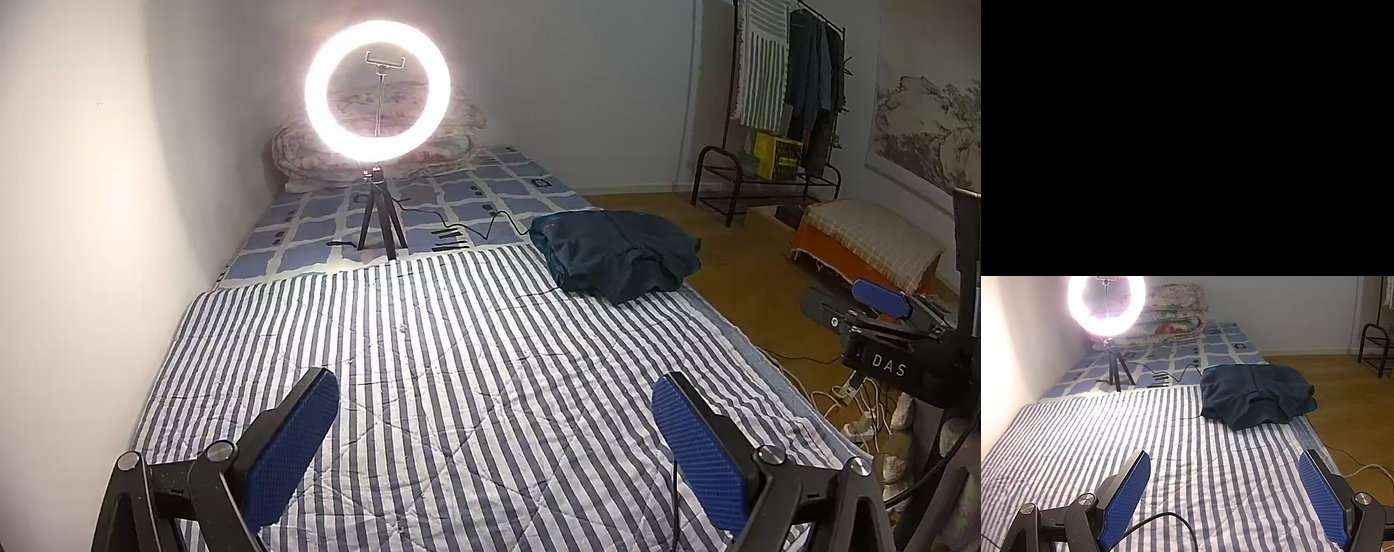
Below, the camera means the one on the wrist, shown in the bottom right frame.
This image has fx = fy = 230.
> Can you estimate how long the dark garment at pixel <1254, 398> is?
31.0 cm
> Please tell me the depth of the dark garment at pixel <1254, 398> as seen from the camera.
57.6 cm
